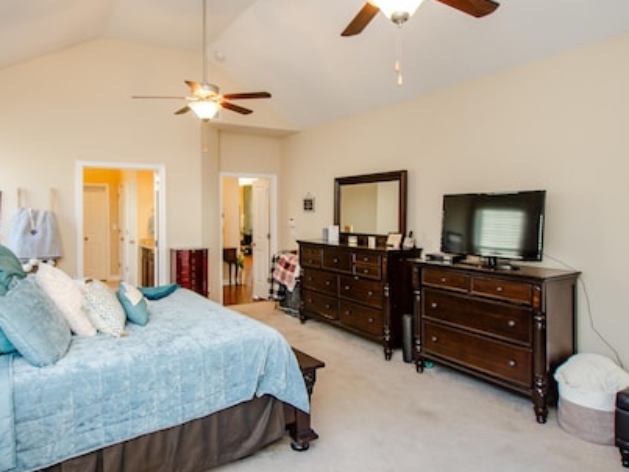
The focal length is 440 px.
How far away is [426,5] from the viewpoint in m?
3.59

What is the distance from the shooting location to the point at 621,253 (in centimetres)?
328

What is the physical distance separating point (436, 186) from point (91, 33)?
14.3 feet

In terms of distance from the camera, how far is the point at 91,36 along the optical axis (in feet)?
16.8

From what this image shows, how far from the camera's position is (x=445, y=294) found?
3.91 metres

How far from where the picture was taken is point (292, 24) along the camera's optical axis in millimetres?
4512

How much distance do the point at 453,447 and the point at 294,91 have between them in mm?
4454

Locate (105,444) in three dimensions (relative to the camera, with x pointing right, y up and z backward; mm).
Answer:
(-1028, -1015, -2180)

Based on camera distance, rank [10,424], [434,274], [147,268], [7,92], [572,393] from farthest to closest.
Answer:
1. [147,268]
2. [7,92]
3. [434,274]
4. [572,393]
5. [10,424]

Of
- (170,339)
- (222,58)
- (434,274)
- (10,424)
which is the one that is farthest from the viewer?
(222,58)

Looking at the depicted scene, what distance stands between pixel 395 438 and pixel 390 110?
3542 mm

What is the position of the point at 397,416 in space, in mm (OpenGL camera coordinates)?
(591, -1296, -3309)

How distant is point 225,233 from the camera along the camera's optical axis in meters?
8.46

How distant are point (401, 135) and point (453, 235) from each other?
1.50 meters

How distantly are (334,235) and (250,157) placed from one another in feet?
7.19

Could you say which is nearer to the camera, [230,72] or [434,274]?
[434,274]

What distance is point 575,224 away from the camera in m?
3.53

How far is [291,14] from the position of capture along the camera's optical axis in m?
4.38

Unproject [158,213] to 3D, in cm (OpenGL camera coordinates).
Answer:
(-217, 32, -600)

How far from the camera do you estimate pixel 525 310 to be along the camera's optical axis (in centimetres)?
333

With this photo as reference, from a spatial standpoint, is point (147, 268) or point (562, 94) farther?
point (147, 268)

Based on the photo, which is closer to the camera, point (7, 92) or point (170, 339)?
point (170, 339)

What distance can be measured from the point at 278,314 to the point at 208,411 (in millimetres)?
3790
